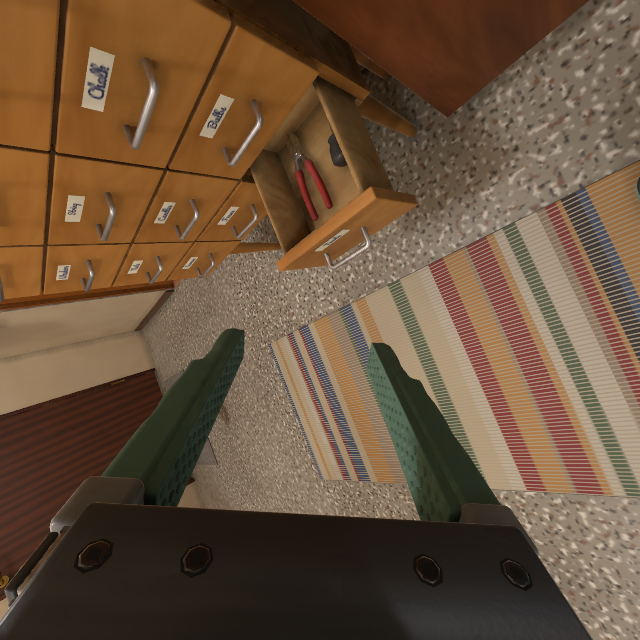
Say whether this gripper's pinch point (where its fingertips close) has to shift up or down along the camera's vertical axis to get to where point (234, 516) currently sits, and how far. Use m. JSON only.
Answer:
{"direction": "down", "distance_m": 0.019}

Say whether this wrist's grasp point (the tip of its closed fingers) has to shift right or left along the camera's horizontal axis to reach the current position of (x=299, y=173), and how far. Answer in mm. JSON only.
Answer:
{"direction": "left", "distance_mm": 33}

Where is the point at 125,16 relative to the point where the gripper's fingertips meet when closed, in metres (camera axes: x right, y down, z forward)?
(-0.167, -0.288, 0.106)

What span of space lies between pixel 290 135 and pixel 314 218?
0.164 metres

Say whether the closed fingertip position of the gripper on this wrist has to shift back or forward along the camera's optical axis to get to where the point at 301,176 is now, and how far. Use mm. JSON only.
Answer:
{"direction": "forward", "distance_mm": 425}

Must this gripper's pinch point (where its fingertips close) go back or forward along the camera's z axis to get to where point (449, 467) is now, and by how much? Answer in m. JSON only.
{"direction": "back", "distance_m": 0.082}

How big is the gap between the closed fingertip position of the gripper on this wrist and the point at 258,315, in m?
1.216

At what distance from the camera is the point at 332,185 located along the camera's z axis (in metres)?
0.564

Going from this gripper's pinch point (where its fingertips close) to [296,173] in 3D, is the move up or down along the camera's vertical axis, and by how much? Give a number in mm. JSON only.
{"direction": "up", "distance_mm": 301}

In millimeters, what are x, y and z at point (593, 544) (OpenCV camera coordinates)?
(621, 510, 693)

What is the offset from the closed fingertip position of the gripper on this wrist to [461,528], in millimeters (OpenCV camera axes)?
(34, 23, -110)

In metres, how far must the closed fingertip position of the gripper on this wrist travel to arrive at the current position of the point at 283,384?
1.210

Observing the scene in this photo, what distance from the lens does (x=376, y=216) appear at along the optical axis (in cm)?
46.9

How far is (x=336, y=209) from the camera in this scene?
56.9cm

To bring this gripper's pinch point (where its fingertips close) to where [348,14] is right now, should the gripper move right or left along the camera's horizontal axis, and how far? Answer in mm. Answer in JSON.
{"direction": "right", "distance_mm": 38}

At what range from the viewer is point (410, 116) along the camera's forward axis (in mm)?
760

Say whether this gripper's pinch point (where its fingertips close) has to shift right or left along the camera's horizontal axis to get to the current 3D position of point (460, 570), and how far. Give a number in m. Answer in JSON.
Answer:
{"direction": "right", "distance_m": 0.030}

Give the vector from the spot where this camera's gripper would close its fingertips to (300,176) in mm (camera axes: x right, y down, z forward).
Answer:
(-31, -294, 425)
